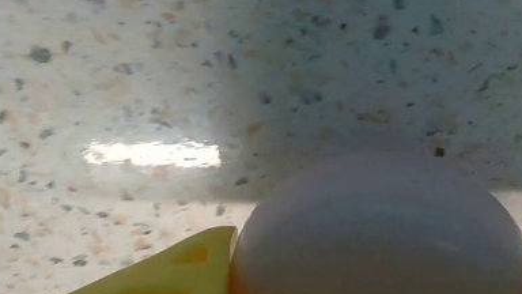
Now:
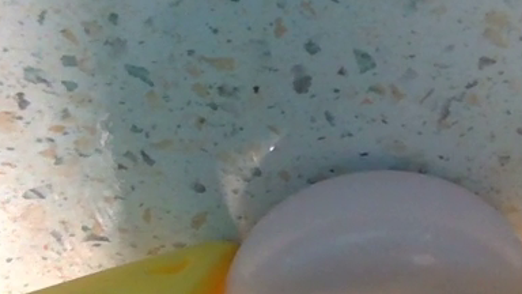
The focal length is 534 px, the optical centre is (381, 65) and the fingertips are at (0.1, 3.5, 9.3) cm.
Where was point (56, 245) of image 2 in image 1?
[124, 120]
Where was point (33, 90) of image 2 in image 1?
out of view
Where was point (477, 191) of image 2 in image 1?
[490, 160]
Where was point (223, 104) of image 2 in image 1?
[312, 31]
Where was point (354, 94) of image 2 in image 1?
[418, 51]
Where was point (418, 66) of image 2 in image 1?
[475, 41]
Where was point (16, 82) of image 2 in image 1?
out of view
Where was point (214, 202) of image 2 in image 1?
[273, 114]
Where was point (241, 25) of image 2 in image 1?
out of view
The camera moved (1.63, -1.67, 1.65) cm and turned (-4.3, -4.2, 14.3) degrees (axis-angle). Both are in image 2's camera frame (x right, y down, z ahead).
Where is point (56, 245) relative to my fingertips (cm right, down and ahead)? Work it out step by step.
Same point in image 1: (124, 120)
Lens distortion: small
With the camera's turn undone = (124, 120) rotated by (4.3, 4.2, -14.3) degrees = (188, 134)
Shift in x = 188 - 56 = 132 px
Pixels from centre = 188 - 381 = -193 px
Depth = (focal length * move right - pixels from centre * move ahead) / shift = (534 * 1.63 - (-193) * 1.65) / 132 = (870.42 - (-318.45)) / 132 = 1188.87 / 132 = 9.0 cm
Right of the camera = (x - centre x) * depth / focal length = (56 - 381) * 9.0 / 534 = -5.5 cm
Down from the camera = (y - centre y) * depth / focal length = (245 - 65) * 9.0 / 534 = 3.0 cm
From the fingertips = (right, down, depth) - fingertips = (-5.5, 3.0, 9.0) - (0.1, 3.5, 9.3) = (-5.6, -0.5, -0.3) cm
Would the fingertips close on that exact spot? no
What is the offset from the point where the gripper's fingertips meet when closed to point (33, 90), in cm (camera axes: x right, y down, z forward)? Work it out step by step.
Same point in image 1: out of view, so can't triangulate
Depth by eye: about 7.8 cm
Right of the camera = (x - centre x) * depth / focal length = (33 - 381) * 7.8 / 534 = -5.1 cm
Down from the camera = (y - centre y) * depth / focal length = (90 - 65) * 7.8 / 534 = 0.4 cm
From the fingertips = (right, down, depth) - fingertips = (-5.1, 0.4, 7.8) - (0.1, 3.5, 9.3) = (-5.2, -3.1, -1.5) cm
Would the fingertips close on that exact spot? no
